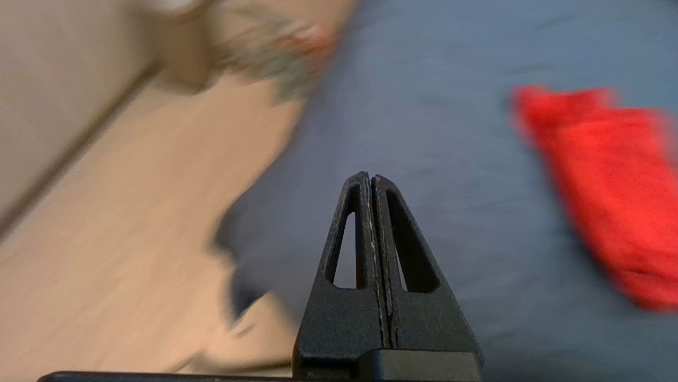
- Estimate the real-world distance between the garment near x=598, y=186 and the bed near x=413, y=133.
Options: 3 inches | 6 inches | 5 inches | 9 inches
- 9 inches
- Does the garment near x=598, y=186 or the spot at pixel x=250, y=50 sit farther from the camera?
Options: the garment near x=598, y=186 | the spot at pixel x=250, y=50
- the spot at pixel x=250, y=50
- The bed near x=413, y=133 is how far from the camera?
Options: 17 inches | 39 inches | 26 inches | 11 inches
- 17 inches
- When you look at this picture and think about how far things are from the camera, which would you say is nearer, the spot at pixel x=646, y=295 or the spot at pixel x=74, y=43?
Options: the spot at pixel x=646, y=295 | the spot at pixel x=74, y=43
- the spot at pixel x=646, y=295
- How far from the camera would you say the spot at pixel x=47, y=106 is?
Options: 33 inches | 21 inches | 13 inches
- 33 inches
- What's the camera depth reading for the spot at pixel x=605, y=255?
Options: 10 inches | 5 inches | 15 inches | 7 inches
- 15 inches
